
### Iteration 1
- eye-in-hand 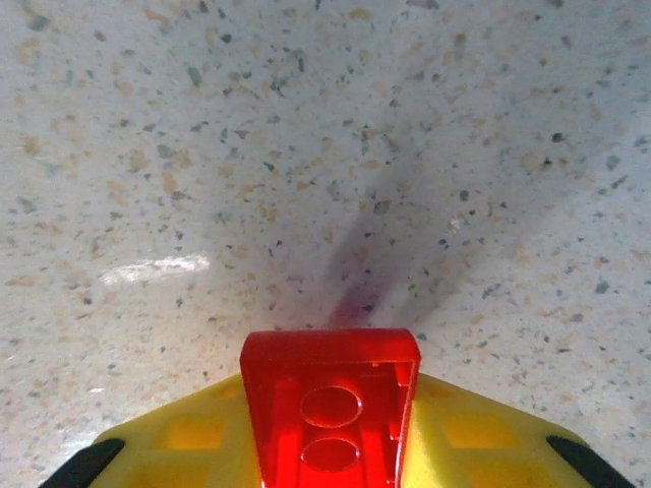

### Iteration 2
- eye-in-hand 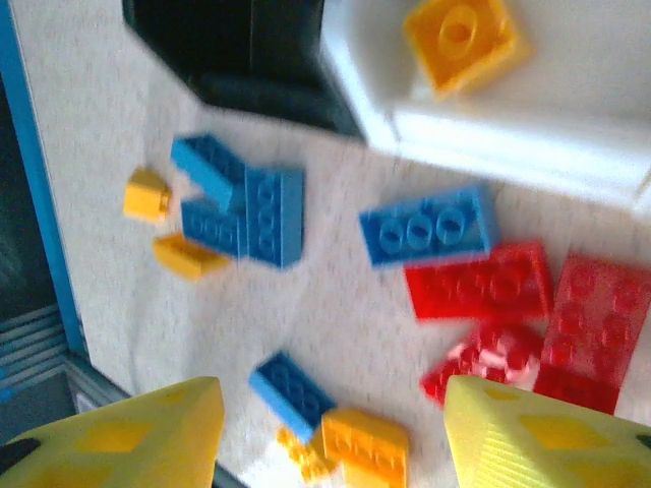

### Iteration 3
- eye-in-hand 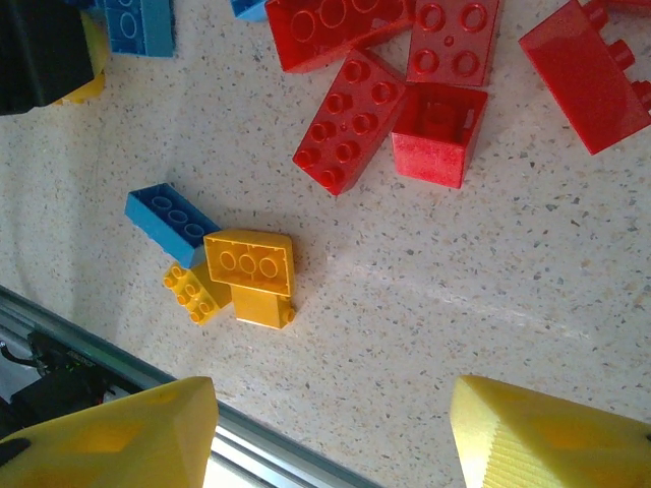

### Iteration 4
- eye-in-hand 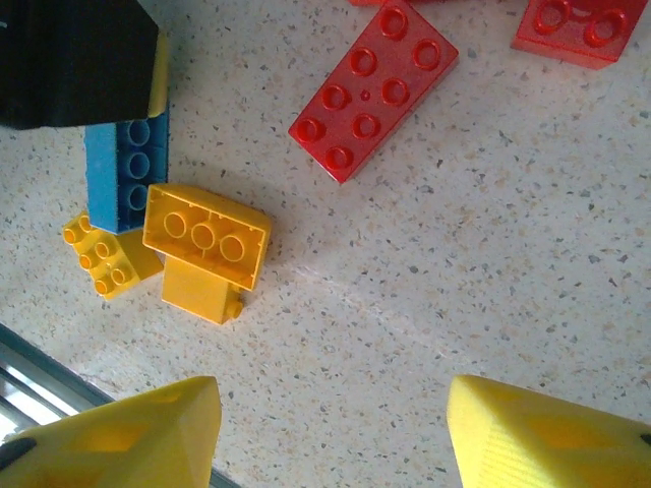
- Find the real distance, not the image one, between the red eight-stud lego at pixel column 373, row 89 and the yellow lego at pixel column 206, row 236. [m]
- Approx. 0.101 metres.
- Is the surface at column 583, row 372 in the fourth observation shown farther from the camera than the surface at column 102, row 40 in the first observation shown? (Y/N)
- Y.
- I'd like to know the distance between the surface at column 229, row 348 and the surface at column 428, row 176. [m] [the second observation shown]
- Approx. 0.245 metres.
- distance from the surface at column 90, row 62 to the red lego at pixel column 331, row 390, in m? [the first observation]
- Approx. 0.074 metres.
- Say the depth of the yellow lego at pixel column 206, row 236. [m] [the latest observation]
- Approx. 0.190 metres.
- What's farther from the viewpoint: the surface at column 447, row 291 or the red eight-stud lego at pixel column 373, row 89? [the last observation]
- The surface at column 447, row 291.
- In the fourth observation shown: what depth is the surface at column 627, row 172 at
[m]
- Approx. 0.145 metres.
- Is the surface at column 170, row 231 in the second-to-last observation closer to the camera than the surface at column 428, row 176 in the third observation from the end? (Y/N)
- N.
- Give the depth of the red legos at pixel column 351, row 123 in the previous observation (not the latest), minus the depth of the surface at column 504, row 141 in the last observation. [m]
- 0.027 metres.
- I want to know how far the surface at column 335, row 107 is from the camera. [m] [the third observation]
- Approx. 0.186 metres.
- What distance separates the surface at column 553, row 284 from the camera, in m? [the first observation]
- Approx. 0.099 metres.
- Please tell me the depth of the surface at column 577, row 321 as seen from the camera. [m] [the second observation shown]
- Approx. 0.167 metres.
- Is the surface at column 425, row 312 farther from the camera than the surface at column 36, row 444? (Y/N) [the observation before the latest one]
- Y.
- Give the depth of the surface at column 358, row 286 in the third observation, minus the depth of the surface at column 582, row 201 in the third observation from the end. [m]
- 0.069 metres.
